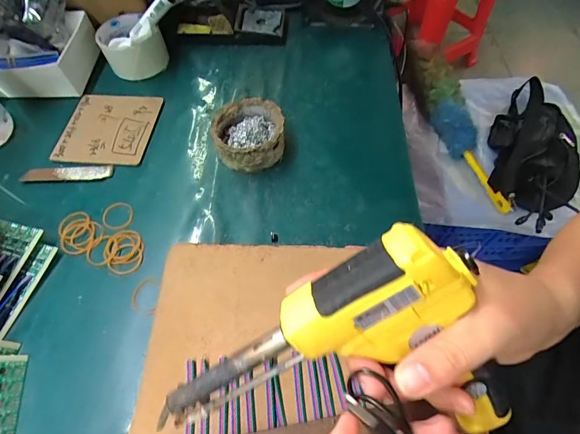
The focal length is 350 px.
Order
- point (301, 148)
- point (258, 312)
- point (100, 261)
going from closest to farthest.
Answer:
1. point (258, 312)
2. point (100, 261)
3. point (301, 148)

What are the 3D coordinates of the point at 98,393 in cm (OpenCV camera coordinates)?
(-16.0, 14.8, 29.4)

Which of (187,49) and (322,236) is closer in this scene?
(322,236)

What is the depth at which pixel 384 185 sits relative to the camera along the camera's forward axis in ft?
1.268

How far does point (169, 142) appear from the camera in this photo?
0.441m

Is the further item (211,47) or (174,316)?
(211,47)

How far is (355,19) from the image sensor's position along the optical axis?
0.553 m

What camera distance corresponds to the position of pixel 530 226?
0.757 meters

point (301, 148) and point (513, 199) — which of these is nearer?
point (301, 148)

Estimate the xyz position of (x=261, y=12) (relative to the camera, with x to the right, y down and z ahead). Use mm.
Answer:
(-47, -337, 580)

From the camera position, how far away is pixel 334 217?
1.189 ft

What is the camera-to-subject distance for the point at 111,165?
0.418 meters

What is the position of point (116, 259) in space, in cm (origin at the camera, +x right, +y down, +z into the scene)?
(-17.4, 4.2, 35.2)

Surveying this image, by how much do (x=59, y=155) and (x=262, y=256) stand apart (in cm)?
29.7

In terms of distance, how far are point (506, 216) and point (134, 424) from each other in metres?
0.793

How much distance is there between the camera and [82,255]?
1.171 ft

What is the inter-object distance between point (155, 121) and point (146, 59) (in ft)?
0.326

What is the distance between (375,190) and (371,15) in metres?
0.331

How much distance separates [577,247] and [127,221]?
15.97 inches

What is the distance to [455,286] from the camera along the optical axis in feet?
0.531

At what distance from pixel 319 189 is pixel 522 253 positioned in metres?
0.875

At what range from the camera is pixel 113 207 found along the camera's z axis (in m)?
0.387

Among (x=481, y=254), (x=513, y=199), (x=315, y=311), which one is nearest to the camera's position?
(x=315, y=311)
